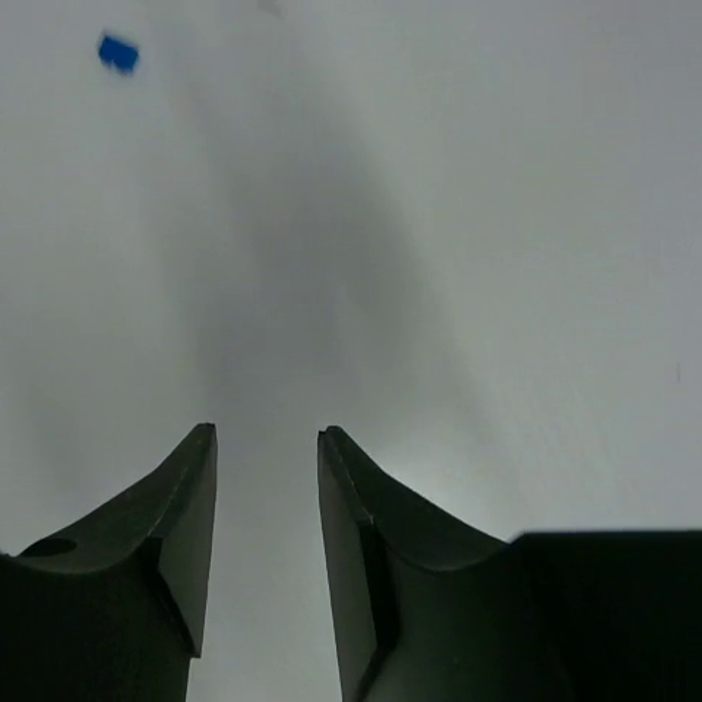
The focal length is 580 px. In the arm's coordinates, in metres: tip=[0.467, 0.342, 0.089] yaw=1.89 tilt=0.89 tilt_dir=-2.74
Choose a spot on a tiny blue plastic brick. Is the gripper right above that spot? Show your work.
Tiny blue plastic brick: pixel (117, 54)
Going straight down, the gripper lands at: (291, 413)
Offset right in the image ≈ -0.076 m
Offset up in the image ≈ 0.159 m
Image right, in the arm's axes = (cos(yaw), sin(yaw)) = (cos(1.89), sin(1.89)) = (-0.314, 0.949)
Image up, in the arm's axes = (-sin(yaw), cos(yaw)) = (-0.949, -0.314)
Move = offset right × image right + offset up × image up = -0.076 × (-0.314, 0.949) + 0.159 × (-0.949, -0.314) = (-0.127, -0.122) m
Target = tip + move = (0.467, 0.342) + (-0.127, -0.122) = (0.340, 0.220) m
Length of the move = √((-0.127)² + (-0.122)²) = 0.176 m
Lined up (within 0.02 m)? 0.176 ≥ 0.02, so no
